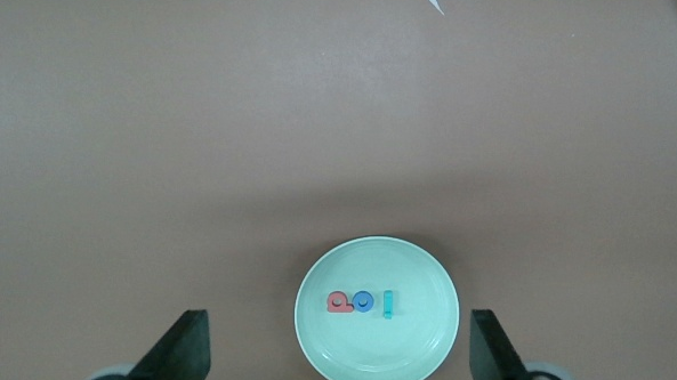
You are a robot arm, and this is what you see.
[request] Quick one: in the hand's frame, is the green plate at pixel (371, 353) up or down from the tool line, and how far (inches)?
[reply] down: 8.8 inches
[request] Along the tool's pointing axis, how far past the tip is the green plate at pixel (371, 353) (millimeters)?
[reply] 373 millimeters
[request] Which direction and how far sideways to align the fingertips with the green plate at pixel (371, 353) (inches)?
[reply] right: 0.5 inches
